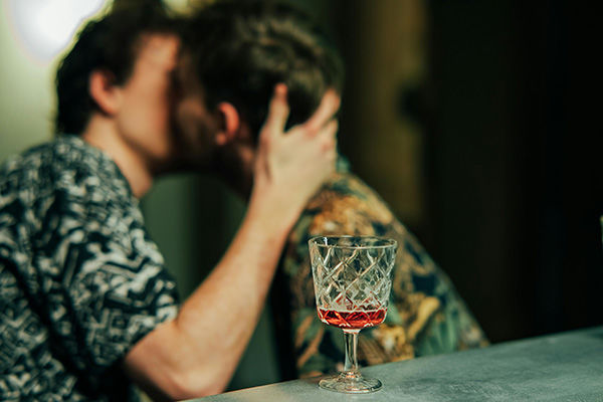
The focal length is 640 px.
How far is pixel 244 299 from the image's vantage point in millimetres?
1035

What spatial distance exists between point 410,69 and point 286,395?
247cm

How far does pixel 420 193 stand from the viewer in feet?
9.59

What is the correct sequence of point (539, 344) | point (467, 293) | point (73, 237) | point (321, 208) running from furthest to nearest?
1. point (467, 293)
2. point (321, 208)
3. point (73, 237)
4. point (539, 344)

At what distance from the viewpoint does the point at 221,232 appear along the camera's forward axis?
3037mm

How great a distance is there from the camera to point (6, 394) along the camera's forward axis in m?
1.01

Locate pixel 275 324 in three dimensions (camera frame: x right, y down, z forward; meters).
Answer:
(-0.05, 0.23, 1.21)

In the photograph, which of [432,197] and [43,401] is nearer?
[43,401]

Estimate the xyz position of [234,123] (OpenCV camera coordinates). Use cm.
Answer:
(-14, -17, 137)

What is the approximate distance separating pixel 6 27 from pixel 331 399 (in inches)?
98.2

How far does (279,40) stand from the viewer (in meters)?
1.35

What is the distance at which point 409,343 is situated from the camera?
3.61 feet

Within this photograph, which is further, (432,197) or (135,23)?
(432,197)

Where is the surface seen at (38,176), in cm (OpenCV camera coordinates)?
(-45, -4, 109)

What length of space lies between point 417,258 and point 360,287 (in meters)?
0.63

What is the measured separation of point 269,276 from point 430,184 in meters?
1.95

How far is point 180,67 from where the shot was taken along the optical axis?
141 cm

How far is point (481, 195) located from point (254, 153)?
1.63m

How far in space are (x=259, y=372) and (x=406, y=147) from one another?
4.13 ft

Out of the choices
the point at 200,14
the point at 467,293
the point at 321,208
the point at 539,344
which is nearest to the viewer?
the point at 539,344

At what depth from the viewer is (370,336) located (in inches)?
40.6

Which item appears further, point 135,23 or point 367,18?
point 367,18

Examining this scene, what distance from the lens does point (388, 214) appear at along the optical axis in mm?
1278
